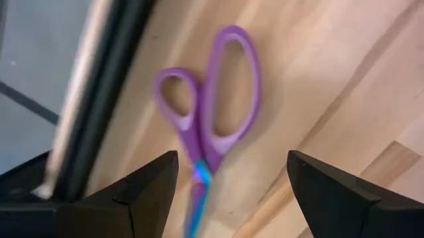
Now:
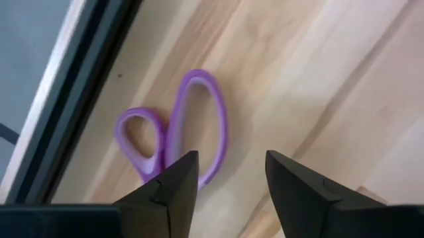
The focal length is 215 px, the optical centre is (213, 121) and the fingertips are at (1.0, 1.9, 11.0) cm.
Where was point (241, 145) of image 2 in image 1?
[274, 102]
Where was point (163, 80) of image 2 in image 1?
[197, 37]
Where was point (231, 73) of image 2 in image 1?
[265, 28]
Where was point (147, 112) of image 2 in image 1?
[182, 72]
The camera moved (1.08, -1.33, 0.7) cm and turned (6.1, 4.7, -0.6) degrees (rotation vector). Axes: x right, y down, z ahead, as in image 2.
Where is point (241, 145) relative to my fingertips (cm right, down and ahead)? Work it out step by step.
Same point in image 1: (274, 102)
Lens distortion: small
With the camera's turn undone = (274, 102) rotated by (-6.1, -4.7, 0.6) degrees = (255, 126)
Shift in y = 126 − 145 = -19 px
Pixels from centre = 126 − 121 = 5 px
Depth = (focal length × move down − pixels from centre × move ahead) / shift = (215 × (-1.33) − 5 × 0.7) / (-19) = (-285.95 − 3.5) / (-19) = -289.45 / (-19) = 15.2 cm
Right of the camera = (x − centre x) × depth / focal length = (241 − 213) × 15.2 / 215 = 2.0 cm
Down from the camera = (y − centre y) × depth / focal length = (145 − 121) × 15.2 / 215 = 1.7 cm
From the fingertips = (right, down, depth) − fingertips = (2.0, 1.7, 15.2) − (1.0, 1.9, 11.0) = (1.0, -0.2, 4.2) cm
If I closed now, would that point be between the fingertips? no
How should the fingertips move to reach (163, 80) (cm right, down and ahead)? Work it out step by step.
Same point in image 1: (197, 37)
Lens distortion: small
With the camera's turn undone = (197, 37) rotated by (-6.1, -4.7, 0.6) degrees = (181, 62)
Shift in x = 181 − 163 = 18 px
Pixels from centre = 181 − 213 = -32 px
Depth = (focal length × move right − pixels from centre × move ahead) / shift = (215 × 1.08 − (-32) × 0.7) / 18 = (232.2 − (-22.4)) / 18 = 254.6 / 18 = 14.1 cm
Right of the camera = (x − centre x) × depth / focal length = (163 − 213) × 14.1 / 215 = -3.3 cm
Down from the camera = (y − centre y) × depth / focal length = (80 − 121) × 14.1 / 215 = -2.7 cm
From the fingertips = (right, down, depth) − fingertips = (-3.3, -2.7, 14.1) − (1.0, 1.9, 11.0) = (-4.3, -4.6, 3.1) cm
If I closed now, would that point be between the fingertips? no
